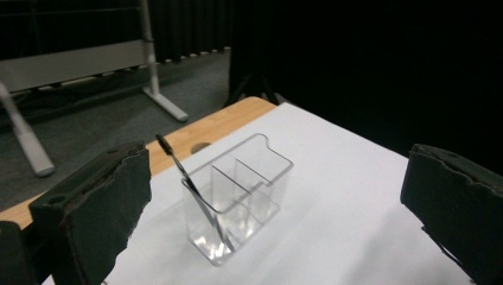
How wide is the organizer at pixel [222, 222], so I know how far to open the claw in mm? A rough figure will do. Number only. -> 148
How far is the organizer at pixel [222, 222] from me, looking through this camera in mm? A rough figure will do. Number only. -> 242
